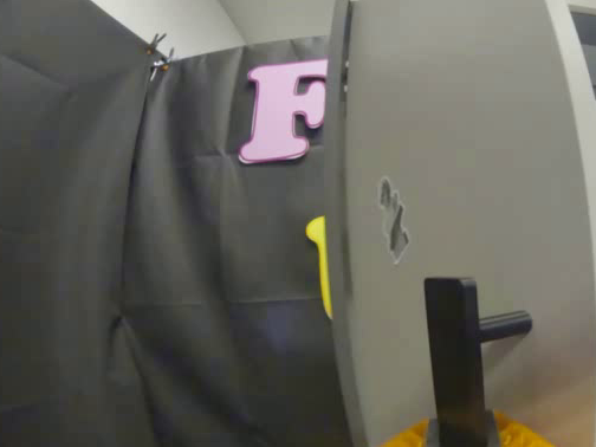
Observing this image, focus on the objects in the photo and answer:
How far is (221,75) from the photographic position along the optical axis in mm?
972

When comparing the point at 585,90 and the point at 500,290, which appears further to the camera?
the point at 500,290

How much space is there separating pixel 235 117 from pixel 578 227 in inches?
36.59

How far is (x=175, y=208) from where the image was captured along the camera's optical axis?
0.921m

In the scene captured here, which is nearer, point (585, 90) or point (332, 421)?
point (585, 90)

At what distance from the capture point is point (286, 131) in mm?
904

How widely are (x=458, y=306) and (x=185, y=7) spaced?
220.4 cm

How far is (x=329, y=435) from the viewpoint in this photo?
2.605 ft

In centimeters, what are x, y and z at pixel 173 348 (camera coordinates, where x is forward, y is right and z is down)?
(87.5, -33.7, 33.0)

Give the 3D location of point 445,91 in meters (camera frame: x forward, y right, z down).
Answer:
(0.176, 0.071, -0.080)

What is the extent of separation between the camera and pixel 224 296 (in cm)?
86.7

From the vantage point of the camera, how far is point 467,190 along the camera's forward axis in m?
0.156

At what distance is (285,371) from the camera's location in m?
0.822

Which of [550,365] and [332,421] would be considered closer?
[550,365]

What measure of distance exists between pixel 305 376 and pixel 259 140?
633mm

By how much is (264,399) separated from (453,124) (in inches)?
33.87

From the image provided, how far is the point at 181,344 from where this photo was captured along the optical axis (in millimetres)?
873
